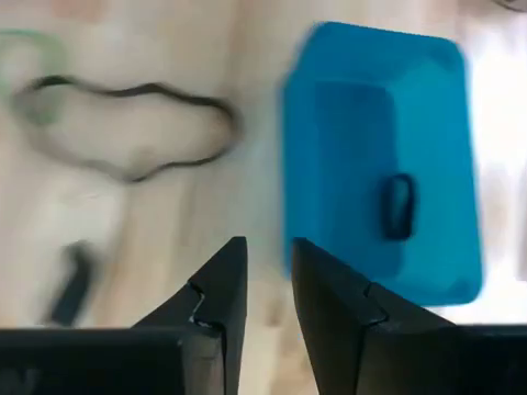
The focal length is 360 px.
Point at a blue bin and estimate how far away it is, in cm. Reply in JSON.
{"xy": [378, 114], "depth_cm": 31.1}
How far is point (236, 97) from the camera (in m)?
0.282
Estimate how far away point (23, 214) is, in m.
0.236
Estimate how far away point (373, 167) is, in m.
0.304
